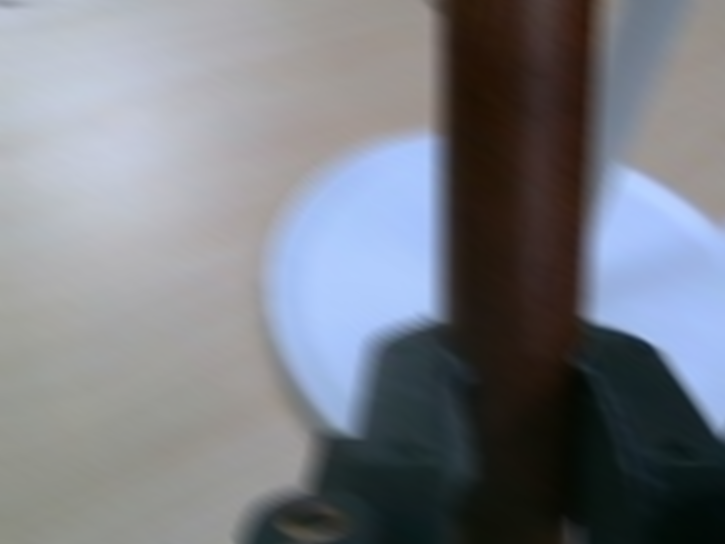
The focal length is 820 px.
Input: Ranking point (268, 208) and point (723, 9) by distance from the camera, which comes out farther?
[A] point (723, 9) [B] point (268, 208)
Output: A
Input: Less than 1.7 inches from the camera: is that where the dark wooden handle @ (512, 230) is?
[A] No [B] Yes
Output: A
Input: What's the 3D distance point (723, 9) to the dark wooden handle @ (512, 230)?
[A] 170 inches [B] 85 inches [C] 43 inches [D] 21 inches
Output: D
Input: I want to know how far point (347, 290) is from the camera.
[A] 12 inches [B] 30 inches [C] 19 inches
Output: A
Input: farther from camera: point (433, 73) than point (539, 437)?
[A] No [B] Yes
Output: B
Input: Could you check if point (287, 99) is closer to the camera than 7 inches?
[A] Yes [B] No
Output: B
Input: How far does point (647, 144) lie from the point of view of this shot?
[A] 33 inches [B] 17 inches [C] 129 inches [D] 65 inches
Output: B
